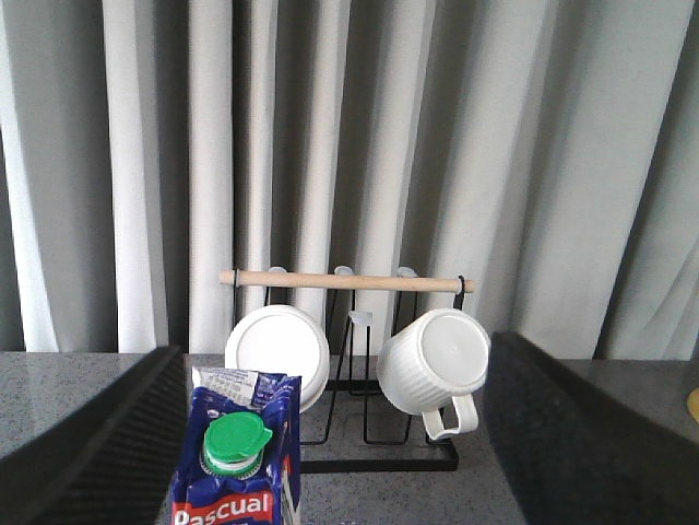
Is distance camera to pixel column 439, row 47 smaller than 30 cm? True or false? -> False
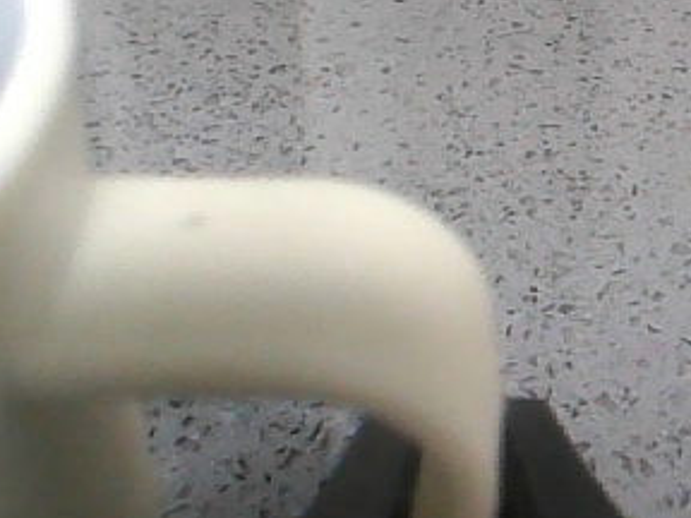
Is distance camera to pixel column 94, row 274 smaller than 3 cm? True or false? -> False
